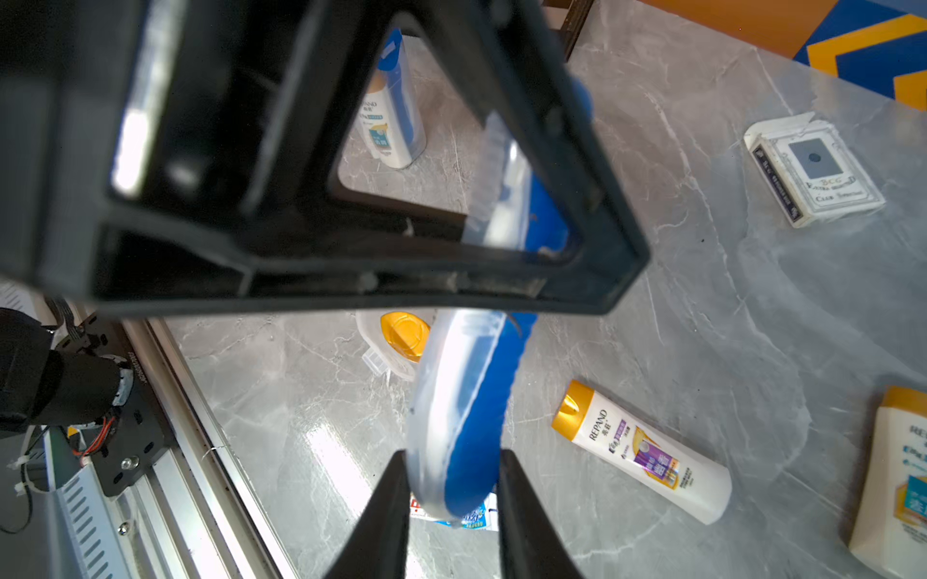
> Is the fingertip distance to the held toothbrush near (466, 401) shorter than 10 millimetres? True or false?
False.
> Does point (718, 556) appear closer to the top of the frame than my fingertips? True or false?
False.
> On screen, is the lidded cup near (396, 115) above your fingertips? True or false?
True.
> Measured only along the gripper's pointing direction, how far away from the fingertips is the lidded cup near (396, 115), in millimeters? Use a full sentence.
In the gripper's forward direction, the gap from the tips to the lidded cup near (396, 115) measures 311 millimetres.
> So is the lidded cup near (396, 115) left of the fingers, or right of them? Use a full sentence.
To reach the lidded cup near (396, 115), the hand has to go left.
